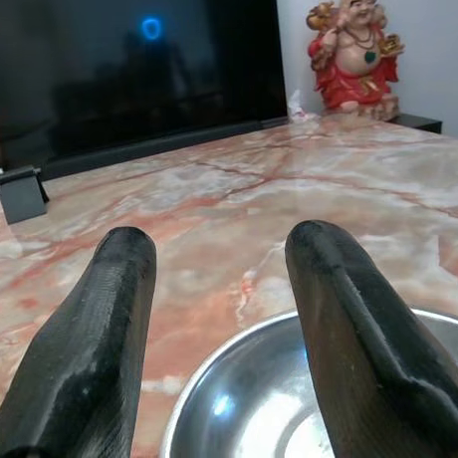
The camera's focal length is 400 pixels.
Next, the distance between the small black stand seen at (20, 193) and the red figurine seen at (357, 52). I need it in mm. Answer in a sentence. The distance of the small black stand seen at (20, 193) from the red figurine seen at (357, 52) is about 1201 millimeters.
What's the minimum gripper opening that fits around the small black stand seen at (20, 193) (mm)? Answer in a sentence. Width-wise, the small black stand seen at (20, 193) comes in at 69 millimeters.
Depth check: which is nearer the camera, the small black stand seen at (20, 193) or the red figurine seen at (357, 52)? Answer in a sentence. Between the small black stand seen at (20, 193) and the red figurine seen at (357, 52), the lens is nearest to the small black stand.
